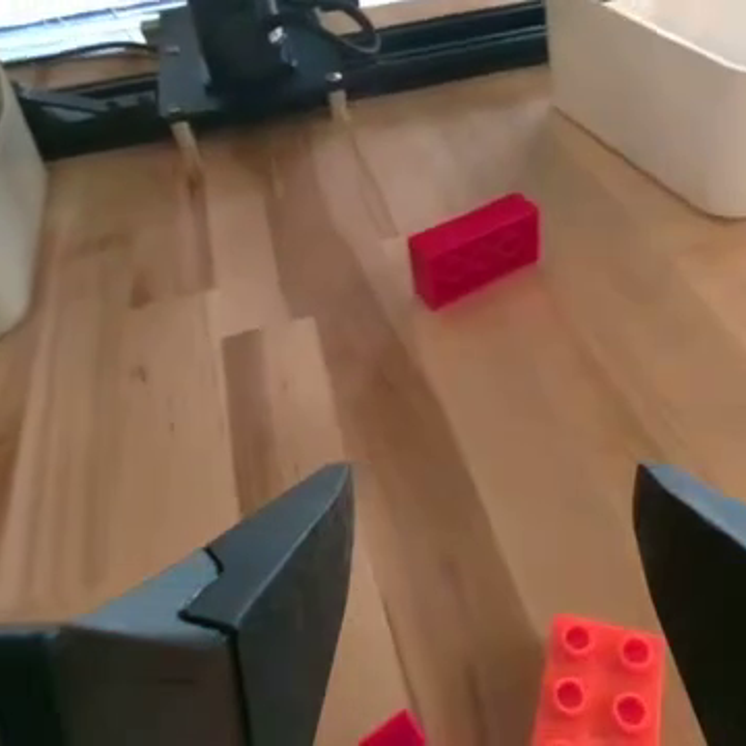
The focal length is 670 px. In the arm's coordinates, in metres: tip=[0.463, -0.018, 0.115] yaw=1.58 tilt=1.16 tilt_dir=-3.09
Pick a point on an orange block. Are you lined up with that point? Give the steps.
Orange block: at (601, 684)
Spot straight below the gripper: (514, 735)
Error right in the picture: about 0.024 m
Error up in the picture: about 0.006 m
Picture right, in the arm's axes = (cos(yaw), sin(yaw)) = (cos(1.58), sin(1.58)) = (-0.009, 1.000)
Picture up, in the arm's axes = (-sin(yaw), cos(yaw)) = (-1.000, -0.009)
Move = error right * picture right + error up * picture up = 0.024 * (-0.009, 1.000) + 0.006 * (-1.000, -0.009) = (-0.006, 0.024) m
Target = tip + move = (0.463, -0.018) + (-0.006, 0.024) = (0.457, 0.006) m
Length of the move = sqrt((-0.006)^2 + 0.024^2) = 0.025 m
Lined up (within 0.02 m)? 0.025 >= 0.02, so no
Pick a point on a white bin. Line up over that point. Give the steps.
White bin: at (744, 94)
Spot straight below the gripper: (514, 735)
Error right in the picture: about 0.124 m
Error up in the picture: about 0.240 m
Picture right, in the arm's axes = (cos(yaw), sin(yaw)) = (cos(1.58), sin(1.58)) = (-0.009, 1.000)
Picture up, in the arm's axes = (-sin(yaw), cos(yaw)) = (-1.000, -0.009)
Move = error right * picture right + error up * picture up = 0.124 * (-0.009, 1.000) + 0.240 * (-1.000, -0.009) = (-0.241, 0.122) m
Target = tip + move = (0.463, -0.018) + (-0.241, 0.122) = (0.222, 0.104) m
Length of the move = sqrt((-0.241)^2 + 0.122^2) = 0.270 m
Lined up before the move (within 0.02 m)? 0.270 >= 0.02, so no
